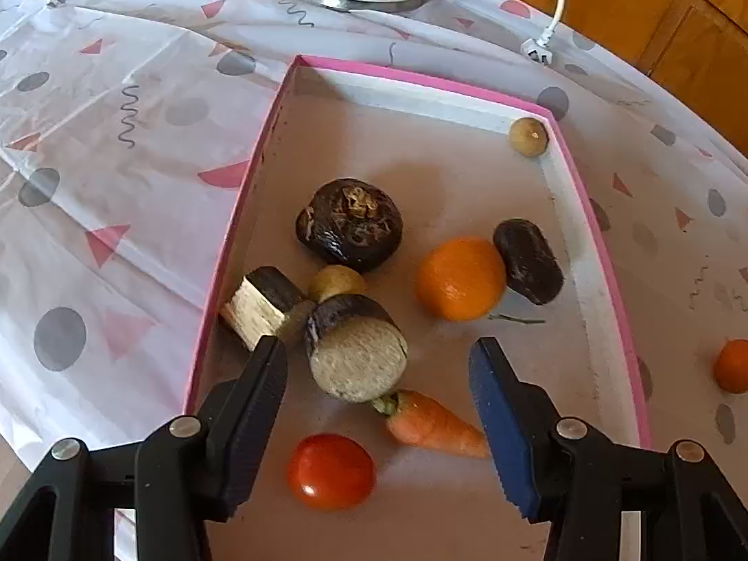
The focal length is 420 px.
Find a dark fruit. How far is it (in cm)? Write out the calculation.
Pixel: (528, 261)
Edge pixels: (505, 220), (547, 303)
Size in pixels = √((547 − 505)² + (303 − 220)²) = 93 px
Actual size ≈ 4.5 cm
Depth = focal length × actual size ÷ size in pixels = 420 × 4.5 ÷ 93 = 20.3 cm
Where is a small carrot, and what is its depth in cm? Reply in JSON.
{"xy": [434, 425], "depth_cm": 14.4}
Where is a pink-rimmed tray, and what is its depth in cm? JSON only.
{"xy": [593, 241], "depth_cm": 21.4}
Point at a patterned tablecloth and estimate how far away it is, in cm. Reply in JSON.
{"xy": [58, 181], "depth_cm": 19.5}
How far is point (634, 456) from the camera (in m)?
0.07
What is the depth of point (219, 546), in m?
0.12
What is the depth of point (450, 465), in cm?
15.3
